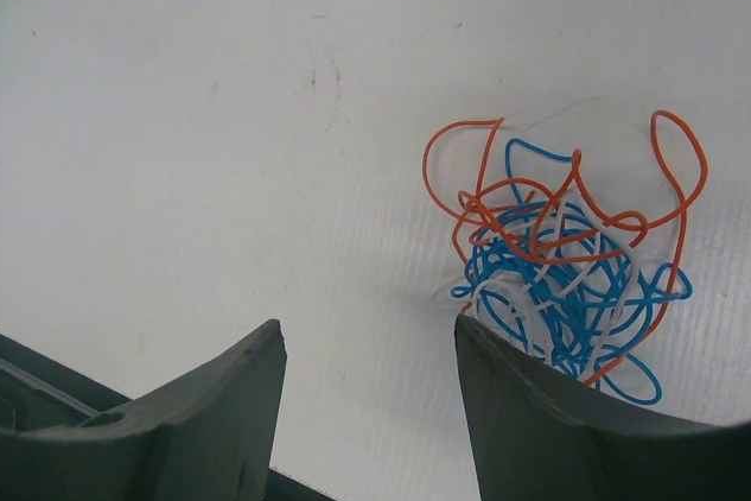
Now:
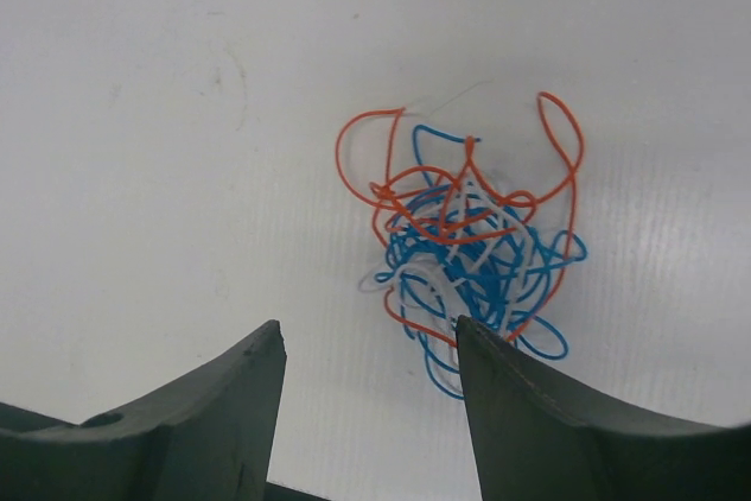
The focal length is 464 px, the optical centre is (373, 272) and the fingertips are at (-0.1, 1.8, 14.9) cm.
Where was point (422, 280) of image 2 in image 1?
[503, 299]
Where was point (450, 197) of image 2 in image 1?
[545, 215]
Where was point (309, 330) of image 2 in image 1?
[373, 339]
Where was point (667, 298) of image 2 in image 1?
out of view
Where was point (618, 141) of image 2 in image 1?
[745, 171]
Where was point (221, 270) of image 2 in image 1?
[292, 267]
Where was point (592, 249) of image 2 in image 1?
[698, 288]
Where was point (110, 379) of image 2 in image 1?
[175, 361]
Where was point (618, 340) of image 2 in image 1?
[723, 393]
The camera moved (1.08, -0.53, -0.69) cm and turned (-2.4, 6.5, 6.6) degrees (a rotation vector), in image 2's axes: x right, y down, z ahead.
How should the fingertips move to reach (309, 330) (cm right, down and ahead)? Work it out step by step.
Same point in image 1: (373, 339)
Lens distortion: small
Without the rotation = (373, 339) rotated by (2.4, -6.5, -6.6) degrees = (327, 322)
Shift in x = 327 - 309 = 18 px
Pixels from centre = 327 - 373 = -46 px
Depth = (focal length * move right - pixels from centre * move ahead) / shift = (464 * 1.08 - (-46) * (-0.69)) / 18 = (501.12 - 31.74) / 18 = 469.38 / 18 = 26.1 cm
Right of the camera = (x - centre x) * depth / focal length = (309 - 373) * 26.1 / 464 = -3.6 cm
Down from the camera = (y - centre y) * depth / focal length = (330 - 272) * 26.1 / 464 = 3.3 cm
From the fingertips = (right, down, depth) - fingertips = (-3.6, 3.3, 26.1) - (-0.1, 1.8, 14.9) = (-3.5, 1.5, 11.2) cm
If I closed now, would that point be between the fingertips? no
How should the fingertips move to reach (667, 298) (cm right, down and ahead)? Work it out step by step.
Same point in image 1: out of view, so can't triangulate
Depth ≈ 19.3 cm
Right of the camera = (x - centre x) * depth / focal length = (667 - 373) * 19.3 / 464 = 12.2 cm
Down from the camera = (y - centre y) * depth / focal length = (298 - 272) * 19.3 / 464 = 1.1 cm
From the fingertips = (right, down, depth) - fingertips = (12.2, 1.1, 19.3) - (-0.1, 1.8, 14.9) = (12.3, -0.7, 4.4) cm
If I closed now, would that point be between the fingertips? no
